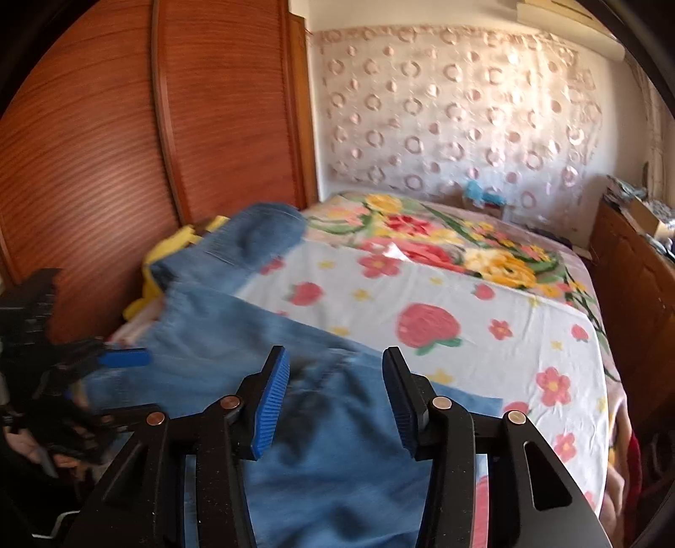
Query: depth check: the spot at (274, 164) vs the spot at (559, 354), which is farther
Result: the spot at (274, 164)
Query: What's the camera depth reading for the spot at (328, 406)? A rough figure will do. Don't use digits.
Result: twenty-three centimetres
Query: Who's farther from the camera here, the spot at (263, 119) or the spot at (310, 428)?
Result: the spot at (263, 119)
